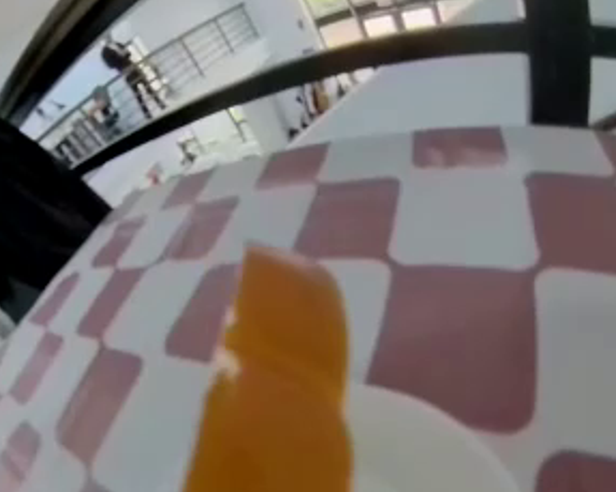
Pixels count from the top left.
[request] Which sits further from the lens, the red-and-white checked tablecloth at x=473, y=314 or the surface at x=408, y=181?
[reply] surface at x=408, y=181
